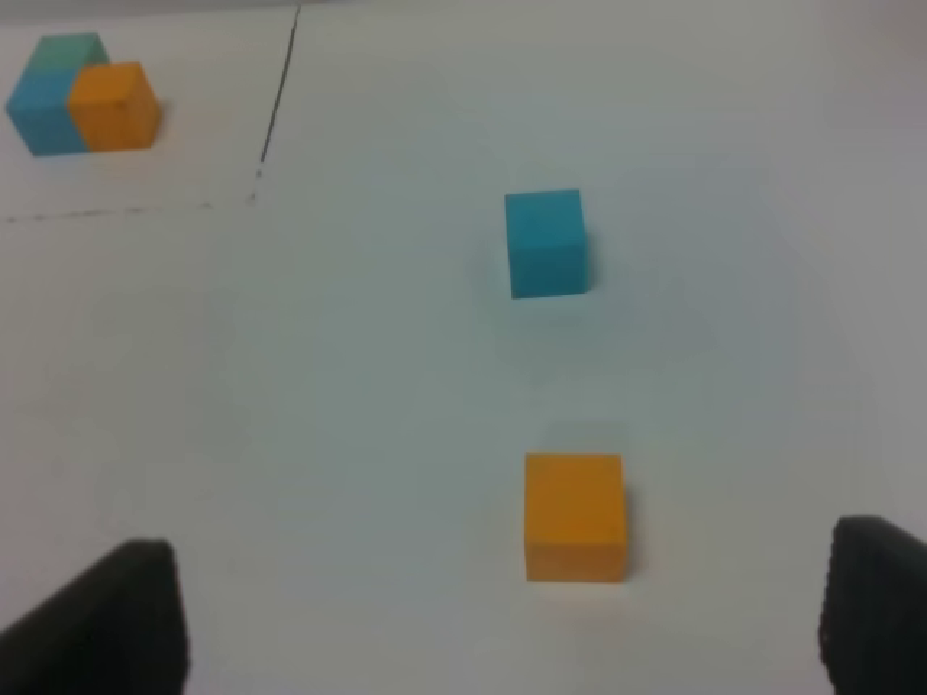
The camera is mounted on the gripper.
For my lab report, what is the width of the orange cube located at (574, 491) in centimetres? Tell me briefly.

About 3.9 cm.

